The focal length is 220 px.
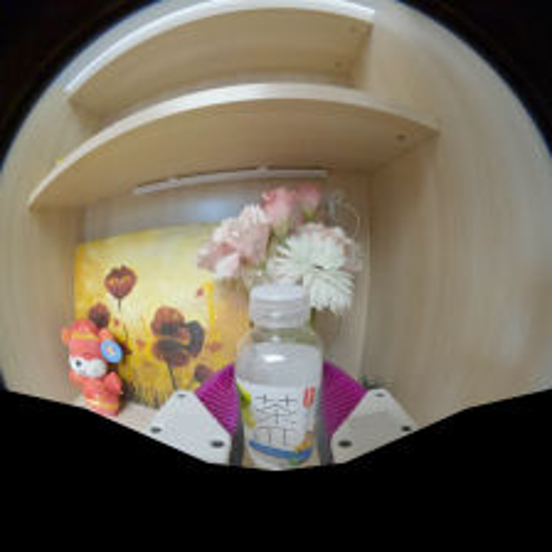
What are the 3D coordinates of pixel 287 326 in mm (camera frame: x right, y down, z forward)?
(6, 28, 114)

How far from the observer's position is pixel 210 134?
0.215 m

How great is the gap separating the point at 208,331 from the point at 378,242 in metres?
0.357

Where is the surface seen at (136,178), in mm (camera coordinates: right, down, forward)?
(-273, -189, 322)

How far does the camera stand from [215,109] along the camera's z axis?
160 millimetres

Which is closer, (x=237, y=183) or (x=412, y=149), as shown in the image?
(x=412, y=149)

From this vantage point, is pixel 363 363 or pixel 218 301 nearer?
pixel 218 301

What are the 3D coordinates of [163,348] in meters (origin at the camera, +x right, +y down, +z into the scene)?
(-0.221, 0.144, 0.364)

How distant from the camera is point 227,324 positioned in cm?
36.6

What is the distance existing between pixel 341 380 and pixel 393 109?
9.81 inches

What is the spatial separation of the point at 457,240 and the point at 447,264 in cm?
3.3

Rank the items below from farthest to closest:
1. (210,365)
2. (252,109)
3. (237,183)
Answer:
(237,183), (210,365), (252,109)

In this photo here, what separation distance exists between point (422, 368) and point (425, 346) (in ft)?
0.106

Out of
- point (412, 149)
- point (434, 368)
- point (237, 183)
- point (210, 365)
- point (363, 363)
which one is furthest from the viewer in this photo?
point (363, 363)

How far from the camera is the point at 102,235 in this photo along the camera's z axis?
0.413 meters

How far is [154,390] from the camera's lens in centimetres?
35.8

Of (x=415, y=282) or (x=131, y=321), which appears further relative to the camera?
(x=131, y=321)

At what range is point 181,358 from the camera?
36.3 centimetres

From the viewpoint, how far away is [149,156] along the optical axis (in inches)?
9.47

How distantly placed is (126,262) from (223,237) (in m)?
0.287

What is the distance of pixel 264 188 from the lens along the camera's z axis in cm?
40.2

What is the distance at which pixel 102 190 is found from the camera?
0.325 metres

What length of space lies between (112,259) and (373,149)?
545 mm
